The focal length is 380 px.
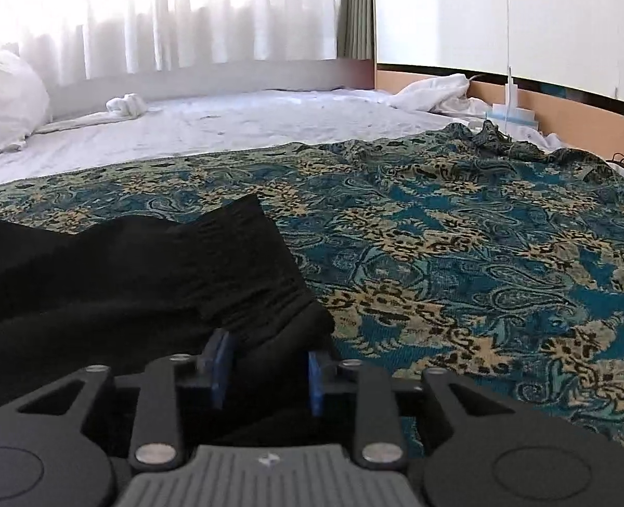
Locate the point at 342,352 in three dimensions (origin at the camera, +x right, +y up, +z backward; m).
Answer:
(0.016, -0.051, -0.198)

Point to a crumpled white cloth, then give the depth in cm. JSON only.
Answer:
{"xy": [431, 94], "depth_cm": 98.5}

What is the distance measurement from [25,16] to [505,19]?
1793mm

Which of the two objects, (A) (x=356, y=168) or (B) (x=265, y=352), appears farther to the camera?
(A) (x=356, y=168)

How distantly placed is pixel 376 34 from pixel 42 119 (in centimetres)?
140.7

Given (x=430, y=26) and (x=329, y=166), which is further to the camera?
(x=430, y=26)

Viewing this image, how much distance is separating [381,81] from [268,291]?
1633 millimetres

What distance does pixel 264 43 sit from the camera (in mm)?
1522

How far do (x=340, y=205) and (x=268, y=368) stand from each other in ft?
0.91

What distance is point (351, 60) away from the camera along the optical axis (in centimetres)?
165.7

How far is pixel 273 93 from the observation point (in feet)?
4.79

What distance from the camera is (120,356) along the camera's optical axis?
0.14 metres

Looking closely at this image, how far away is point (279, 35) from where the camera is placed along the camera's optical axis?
1528 mm

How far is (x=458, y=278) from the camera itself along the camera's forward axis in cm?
25.9

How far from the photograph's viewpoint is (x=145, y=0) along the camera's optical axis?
124.4 cm

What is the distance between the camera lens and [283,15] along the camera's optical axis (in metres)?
1.49

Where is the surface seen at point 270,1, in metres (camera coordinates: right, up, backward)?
(-0.155, 1.106, -1.445)

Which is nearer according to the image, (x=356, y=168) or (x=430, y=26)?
(x=356, y=168)
